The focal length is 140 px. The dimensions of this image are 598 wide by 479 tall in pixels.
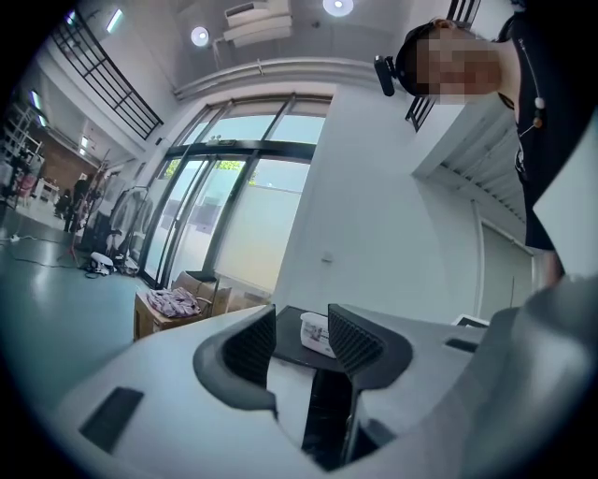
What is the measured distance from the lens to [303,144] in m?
1.792

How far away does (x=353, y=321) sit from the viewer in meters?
0.071

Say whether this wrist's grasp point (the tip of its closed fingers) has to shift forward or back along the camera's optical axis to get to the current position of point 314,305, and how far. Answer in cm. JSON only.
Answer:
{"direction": "forward", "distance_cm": 98.3}

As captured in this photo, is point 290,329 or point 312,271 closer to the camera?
point 290,329

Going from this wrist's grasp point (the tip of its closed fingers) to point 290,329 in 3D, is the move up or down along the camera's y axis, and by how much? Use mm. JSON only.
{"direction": "down", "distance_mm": 299}

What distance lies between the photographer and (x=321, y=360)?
0.310 meters

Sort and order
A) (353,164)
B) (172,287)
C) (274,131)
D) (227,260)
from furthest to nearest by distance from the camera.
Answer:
(274,131), (227,260), (353,164), (172,287)

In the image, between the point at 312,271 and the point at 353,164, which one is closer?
the point at 312,271

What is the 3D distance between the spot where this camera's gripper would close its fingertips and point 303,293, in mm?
1097

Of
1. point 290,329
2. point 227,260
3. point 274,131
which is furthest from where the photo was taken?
point 274,131

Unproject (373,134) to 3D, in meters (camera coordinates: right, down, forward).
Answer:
(0.962, -1.365, 1.499)

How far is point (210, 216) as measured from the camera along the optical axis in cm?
173.8

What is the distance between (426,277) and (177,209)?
3.328 metres

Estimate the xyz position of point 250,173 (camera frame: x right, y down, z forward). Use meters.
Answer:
(-0.720, -0.925, 1.881)

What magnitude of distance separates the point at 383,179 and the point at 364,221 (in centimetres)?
56.6

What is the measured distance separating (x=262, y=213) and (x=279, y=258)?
0.607 metres

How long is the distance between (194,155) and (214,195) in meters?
1.236

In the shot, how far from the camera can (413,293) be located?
1.033 m

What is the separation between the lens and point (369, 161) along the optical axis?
4.564 feet

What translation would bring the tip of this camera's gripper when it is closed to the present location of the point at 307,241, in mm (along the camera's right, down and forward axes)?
(57, -13, 1122)

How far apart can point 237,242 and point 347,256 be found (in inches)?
49.68

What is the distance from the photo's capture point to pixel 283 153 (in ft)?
6.034

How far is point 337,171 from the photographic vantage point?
1384mm

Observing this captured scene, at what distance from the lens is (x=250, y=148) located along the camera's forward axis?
1867 mm

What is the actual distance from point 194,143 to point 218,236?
2.219 m

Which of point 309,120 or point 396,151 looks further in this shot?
point 309,120

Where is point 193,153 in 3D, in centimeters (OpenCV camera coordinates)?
(-200.6, -157.0, 204.7)
